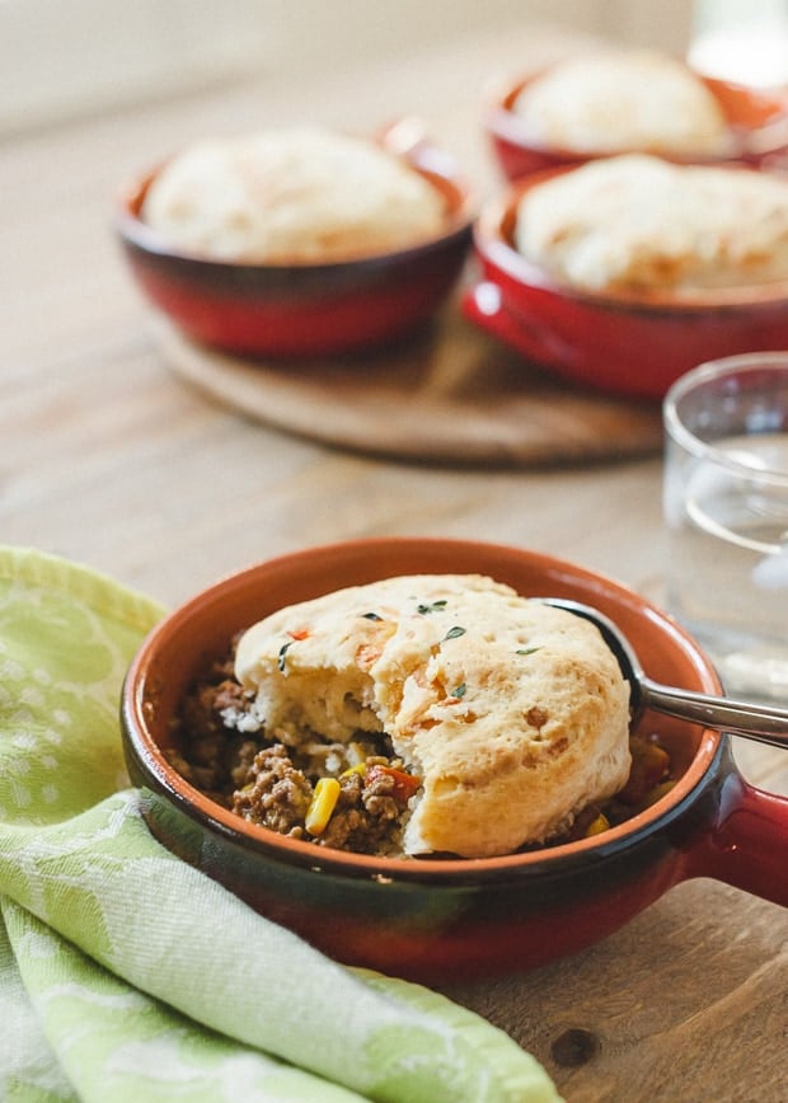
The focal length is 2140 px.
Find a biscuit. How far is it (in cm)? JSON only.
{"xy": [453, 700], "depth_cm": 52.1}
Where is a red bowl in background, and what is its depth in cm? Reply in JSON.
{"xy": [304, 289], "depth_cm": 79.8}
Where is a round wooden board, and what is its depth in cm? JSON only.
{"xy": [426, 399], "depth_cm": 80.3}
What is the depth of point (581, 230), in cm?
78.8
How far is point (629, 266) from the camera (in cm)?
76.5
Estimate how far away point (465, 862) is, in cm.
49.2
